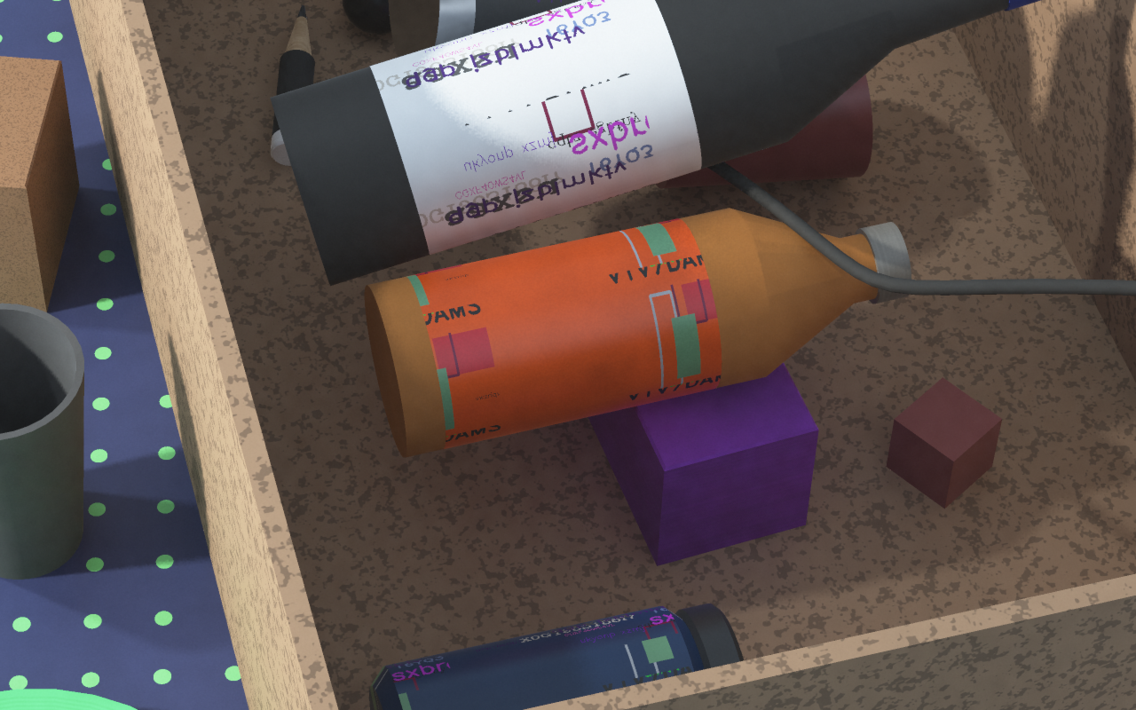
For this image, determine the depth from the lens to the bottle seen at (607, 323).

Looks like 1.13 m.

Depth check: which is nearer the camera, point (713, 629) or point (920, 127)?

Point (713, 629) is the nearer one.

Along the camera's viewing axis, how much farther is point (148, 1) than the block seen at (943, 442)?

Depth difference is 0.20 m.

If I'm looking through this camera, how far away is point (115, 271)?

Somewhere near 1.31 m.

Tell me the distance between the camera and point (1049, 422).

About 1.26 m from the camera.

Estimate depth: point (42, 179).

1.26 m from the camera.

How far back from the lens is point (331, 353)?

The camera is 1.27 m from point (331, 353).

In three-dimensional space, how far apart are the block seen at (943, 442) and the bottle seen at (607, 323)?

approx 0.17 m

